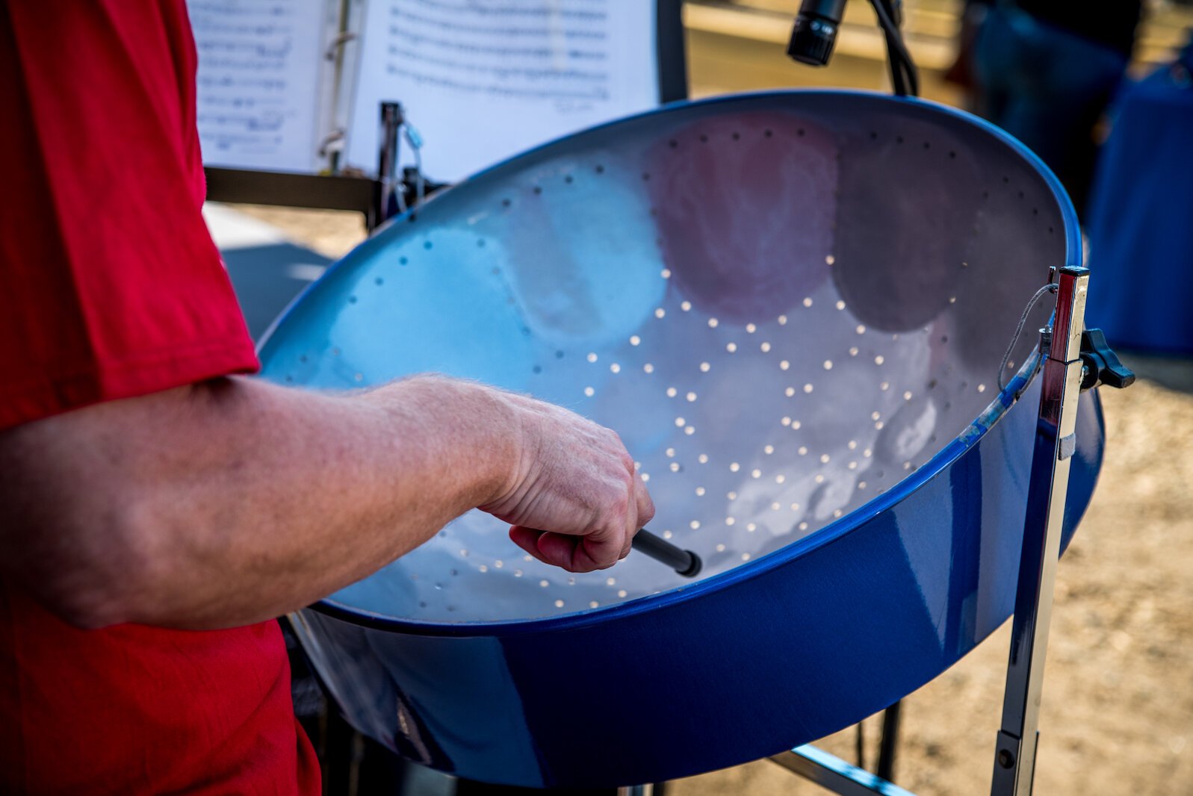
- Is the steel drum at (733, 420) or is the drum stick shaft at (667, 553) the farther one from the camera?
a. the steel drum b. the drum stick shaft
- a
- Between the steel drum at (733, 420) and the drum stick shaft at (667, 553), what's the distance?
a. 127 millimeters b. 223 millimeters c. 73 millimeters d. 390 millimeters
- b
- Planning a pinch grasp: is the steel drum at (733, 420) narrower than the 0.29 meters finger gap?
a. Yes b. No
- b
